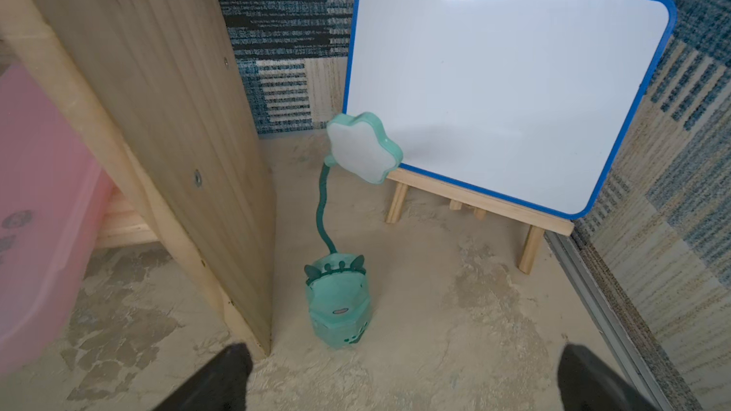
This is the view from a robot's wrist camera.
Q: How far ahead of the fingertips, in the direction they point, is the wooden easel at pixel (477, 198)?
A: About 27.1 centimeters.
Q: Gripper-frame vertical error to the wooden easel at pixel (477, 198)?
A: 10.1 centimeters down.
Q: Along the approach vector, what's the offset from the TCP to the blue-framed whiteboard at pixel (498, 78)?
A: About 28.3 centimeters.
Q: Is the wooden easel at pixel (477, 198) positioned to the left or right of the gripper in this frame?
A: Right.
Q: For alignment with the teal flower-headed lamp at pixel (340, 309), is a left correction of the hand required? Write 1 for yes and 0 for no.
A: 1
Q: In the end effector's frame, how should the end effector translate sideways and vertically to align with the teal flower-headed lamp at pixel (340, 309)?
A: 5.8 centimeters left; 13.7 centimeters down.
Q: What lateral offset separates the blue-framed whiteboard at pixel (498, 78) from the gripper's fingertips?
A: 9.4 centimeters right.
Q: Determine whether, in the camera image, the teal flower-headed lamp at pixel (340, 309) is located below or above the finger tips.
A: Above.
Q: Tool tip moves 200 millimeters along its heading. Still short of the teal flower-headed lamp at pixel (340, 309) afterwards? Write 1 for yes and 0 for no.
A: 0
